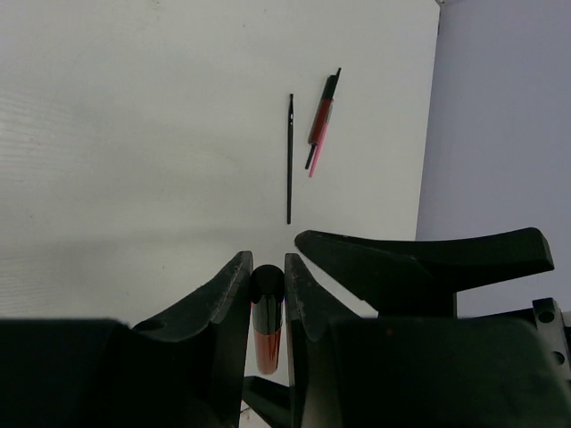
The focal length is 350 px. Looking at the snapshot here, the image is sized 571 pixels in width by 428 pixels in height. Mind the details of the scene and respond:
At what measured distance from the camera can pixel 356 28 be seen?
51.4 cm

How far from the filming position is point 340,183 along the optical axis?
527 millimetres

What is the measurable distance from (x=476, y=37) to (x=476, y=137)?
21.2cm

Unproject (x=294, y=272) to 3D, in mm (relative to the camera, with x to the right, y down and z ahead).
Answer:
(4, 18, 116)

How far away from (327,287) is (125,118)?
1.208 feet

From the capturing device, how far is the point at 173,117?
0.324 meters

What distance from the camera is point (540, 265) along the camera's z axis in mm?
156

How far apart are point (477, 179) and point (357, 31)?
0.412 m

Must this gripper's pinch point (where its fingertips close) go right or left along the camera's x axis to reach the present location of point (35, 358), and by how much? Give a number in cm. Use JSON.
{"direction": "left", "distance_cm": 1.7}

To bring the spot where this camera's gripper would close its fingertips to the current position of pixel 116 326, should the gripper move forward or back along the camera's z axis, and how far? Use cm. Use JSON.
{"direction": "back", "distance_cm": 11.4}

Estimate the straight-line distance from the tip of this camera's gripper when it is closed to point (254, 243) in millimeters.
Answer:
267

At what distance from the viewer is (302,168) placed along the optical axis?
0.462m

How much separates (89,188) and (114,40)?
0.122m

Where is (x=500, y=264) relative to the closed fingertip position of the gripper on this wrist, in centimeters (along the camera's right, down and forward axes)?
(10.7, 0.4, 1.1)

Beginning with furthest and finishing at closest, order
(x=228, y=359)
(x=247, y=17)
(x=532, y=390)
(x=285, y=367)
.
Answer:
(x=285, y=367) > (x=247, y=17) > (x=228, y=359) > (x=532, y=390)

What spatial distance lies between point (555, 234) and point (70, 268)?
2.493 ft

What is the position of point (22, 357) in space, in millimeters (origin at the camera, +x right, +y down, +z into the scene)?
(-23, 12, 31)

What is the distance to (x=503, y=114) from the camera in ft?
2.270

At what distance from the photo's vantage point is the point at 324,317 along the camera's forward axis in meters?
0.079

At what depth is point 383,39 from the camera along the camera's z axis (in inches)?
22.49

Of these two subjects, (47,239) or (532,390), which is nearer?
(532,390)

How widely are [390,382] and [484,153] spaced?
81.1 cm

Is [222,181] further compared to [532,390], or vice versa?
[222,181]

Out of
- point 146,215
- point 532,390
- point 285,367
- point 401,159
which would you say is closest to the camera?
point 532,390

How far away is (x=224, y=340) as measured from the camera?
0.077 m

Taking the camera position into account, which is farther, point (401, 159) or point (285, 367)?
point (401, 159)

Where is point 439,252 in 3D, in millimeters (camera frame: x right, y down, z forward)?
(79, 17, 174)
